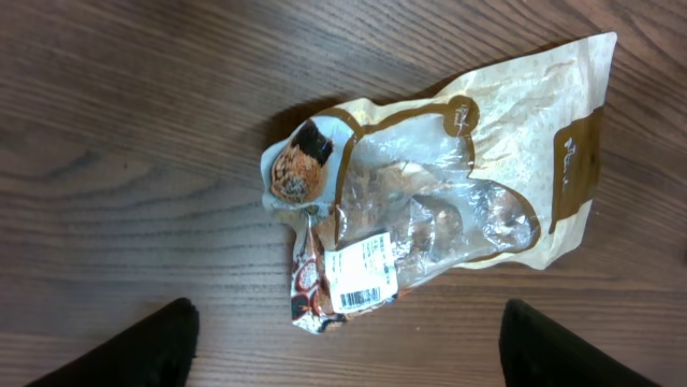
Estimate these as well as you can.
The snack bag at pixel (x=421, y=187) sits 11.6 cm from the gripper's fingertips.
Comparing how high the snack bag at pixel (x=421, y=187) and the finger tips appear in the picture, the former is higher.
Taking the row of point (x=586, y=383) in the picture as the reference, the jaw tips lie above it.
